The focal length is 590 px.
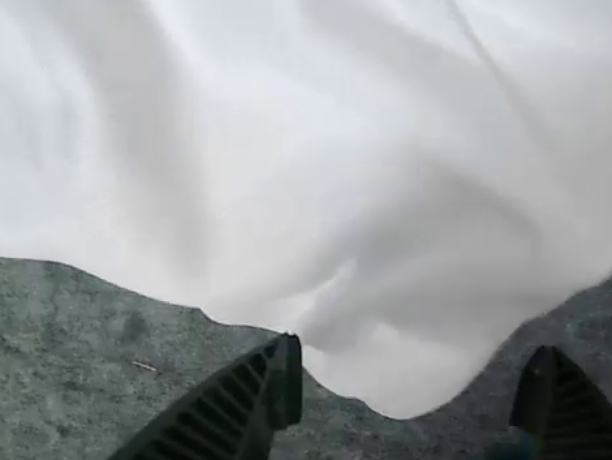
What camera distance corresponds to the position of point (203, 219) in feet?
0.513

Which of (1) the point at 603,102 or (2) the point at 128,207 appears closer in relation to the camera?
(1) the point at 603,102

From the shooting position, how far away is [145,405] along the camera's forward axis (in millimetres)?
195

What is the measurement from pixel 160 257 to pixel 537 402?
3.99 inches

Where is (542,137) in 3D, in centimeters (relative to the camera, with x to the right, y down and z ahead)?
(5.2, -2.1, 12.9)

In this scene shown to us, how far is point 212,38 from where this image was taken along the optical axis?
13.8 cm

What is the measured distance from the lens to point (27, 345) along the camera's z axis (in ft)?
0.624

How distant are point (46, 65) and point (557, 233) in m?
0.126

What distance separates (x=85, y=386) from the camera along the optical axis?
0.639 feet

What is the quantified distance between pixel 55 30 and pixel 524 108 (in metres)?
0.108

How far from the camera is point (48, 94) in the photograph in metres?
0.149

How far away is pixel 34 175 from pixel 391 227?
0.308 ft

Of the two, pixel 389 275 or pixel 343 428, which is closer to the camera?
pixel 389 275

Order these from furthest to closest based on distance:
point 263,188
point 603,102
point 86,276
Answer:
point 86,276 > point 263,188 > point 603,102

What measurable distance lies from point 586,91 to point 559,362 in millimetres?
59

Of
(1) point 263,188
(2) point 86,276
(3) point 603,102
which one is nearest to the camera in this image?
(3) point 603,102

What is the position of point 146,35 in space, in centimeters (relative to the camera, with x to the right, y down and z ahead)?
(-3.6, -4.4, 14.0)

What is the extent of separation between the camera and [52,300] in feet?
0.591

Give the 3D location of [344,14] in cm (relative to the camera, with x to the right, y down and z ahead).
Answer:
(0.8, -4.7, 13.0)

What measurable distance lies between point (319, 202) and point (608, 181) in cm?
6.8

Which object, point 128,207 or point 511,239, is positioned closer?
point 511,239

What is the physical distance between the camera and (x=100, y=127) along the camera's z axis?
0.487 ft

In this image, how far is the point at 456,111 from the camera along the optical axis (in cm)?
13.3
